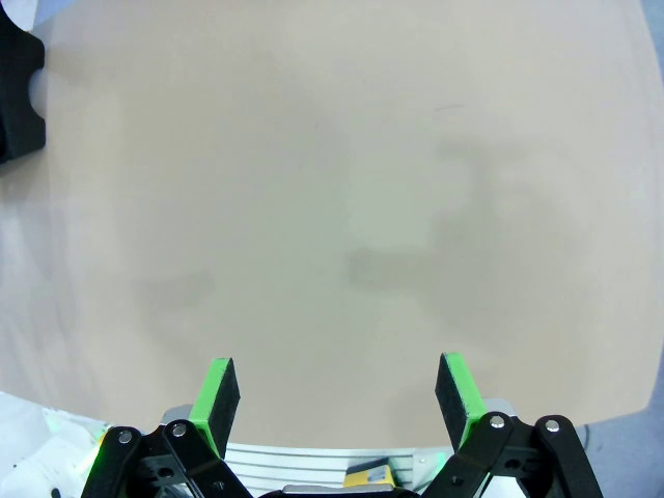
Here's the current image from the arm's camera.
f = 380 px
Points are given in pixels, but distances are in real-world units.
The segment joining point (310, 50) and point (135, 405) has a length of 46 centimeters.
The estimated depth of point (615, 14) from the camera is 25 centimeters.
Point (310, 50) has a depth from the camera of 31 centimeters.
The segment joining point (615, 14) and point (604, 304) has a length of 31 centimeters.
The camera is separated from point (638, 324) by 30 centimeters.
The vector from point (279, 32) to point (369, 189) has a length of 17 centimeters.
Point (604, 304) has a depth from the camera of 31 centimeters.
